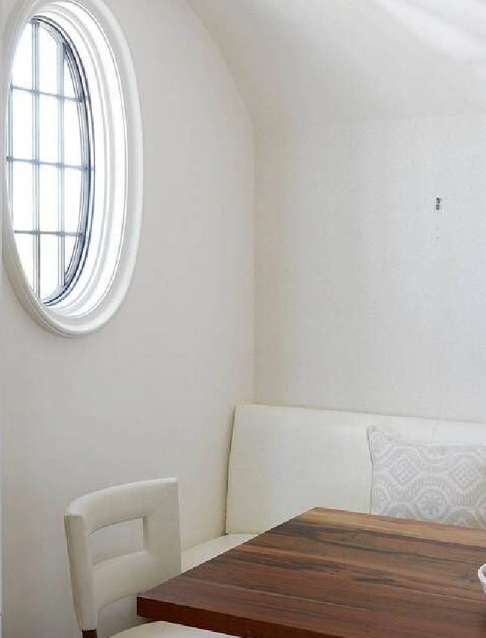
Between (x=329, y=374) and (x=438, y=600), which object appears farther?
(x=329, y=374)

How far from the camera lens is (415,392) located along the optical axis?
394 cm

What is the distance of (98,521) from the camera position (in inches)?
111

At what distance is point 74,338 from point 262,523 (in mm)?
1209

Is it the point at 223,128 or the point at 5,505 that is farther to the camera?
the point at 223,128

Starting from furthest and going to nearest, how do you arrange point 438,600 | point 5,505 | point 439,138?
point 439,138
point 5,505
point 438,600

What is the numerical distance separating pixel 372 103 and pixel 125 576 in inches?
80.4

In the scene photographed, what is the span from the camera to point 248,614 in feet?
7.19

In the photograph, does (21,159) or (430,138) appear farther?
(430,138)

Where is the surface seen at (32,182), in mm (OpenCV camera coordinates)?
(-679, -441, 3209)

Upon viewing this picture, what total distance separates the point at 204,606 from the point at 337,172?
7.38 feet

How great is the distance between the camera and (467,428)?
368 centimetres

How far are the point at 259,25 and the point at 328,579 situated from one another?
2.14 metres

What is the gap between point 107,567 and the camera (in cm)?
285

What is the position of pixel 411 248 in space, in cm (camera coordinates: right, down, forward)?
(66, -28, 392)

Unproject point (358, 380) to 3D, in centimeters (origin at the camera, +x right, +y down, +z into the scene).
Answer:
(47, 25, 407)

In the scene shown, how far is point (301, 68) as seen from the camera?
385 cm

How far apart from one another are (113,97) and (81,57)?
172 millimetres

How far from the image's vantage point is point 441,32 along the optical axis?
11.3 feet

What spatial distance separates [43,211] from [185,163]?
2.28ft

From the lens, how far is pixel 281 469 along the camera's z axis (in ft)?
12.9

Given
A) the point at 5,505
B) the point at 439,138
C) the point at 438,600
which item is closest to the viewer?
the point at 438,600

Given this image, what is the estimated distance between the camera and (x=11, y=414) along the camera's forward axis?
2.96 metres
